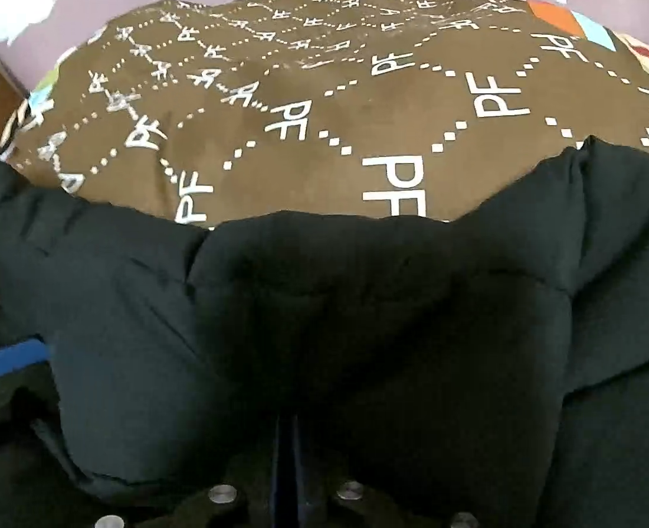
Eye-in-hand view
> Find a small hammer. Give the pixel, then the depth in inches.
No small hammer in view, so I can't say.
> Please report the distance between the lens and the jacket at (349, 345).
4.0 inches
